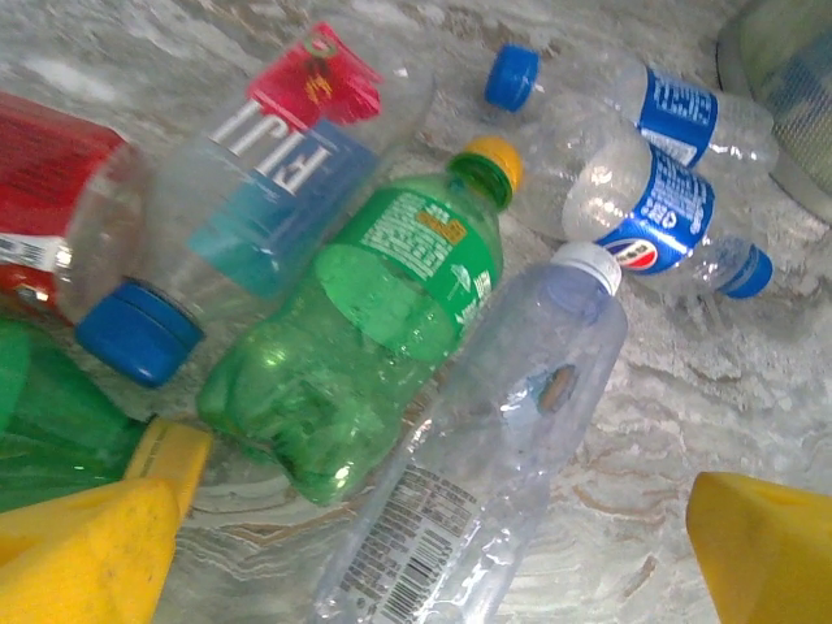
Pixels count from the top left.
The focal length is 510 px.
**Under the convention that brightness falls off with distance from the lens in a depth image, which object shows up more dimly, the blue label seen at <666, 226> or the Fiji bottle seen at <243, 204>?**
the blue label

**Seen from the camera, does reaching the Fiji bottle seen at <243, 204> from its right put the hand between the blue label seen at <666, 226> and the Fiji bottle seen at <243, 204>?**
yes

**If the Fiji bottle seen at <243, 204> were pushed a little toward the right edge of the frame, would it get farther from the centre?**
no

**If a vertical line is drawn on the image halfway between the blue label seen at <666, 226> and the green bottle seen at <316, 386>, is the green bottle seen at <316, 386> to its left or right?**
left

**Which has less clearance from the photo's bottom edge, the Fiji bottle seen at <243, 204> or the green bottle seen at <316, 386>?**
the green bottle

